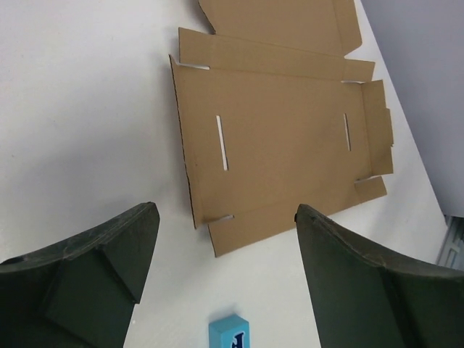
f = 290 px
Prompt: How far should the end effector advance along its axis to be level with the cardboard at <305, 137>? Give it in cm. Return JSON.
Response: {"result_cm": 15.2}

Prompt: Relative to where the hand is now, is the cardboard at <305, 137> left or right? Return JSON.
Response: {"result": "right"}

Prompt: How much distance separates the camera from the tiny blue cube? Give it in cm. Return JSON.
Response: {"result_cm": 22.5}

